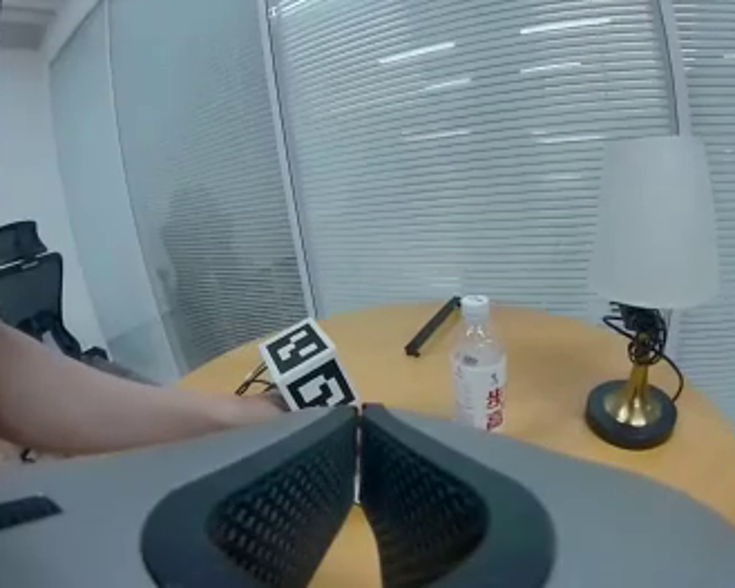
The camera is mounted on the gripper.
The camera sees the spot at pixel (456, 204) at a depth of 873 mm.
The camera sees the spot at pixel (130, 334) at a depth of 2211 mm.
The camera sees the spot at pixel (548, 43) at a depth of 618 mm.
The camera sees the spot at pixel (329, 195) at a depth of 1034 mm.
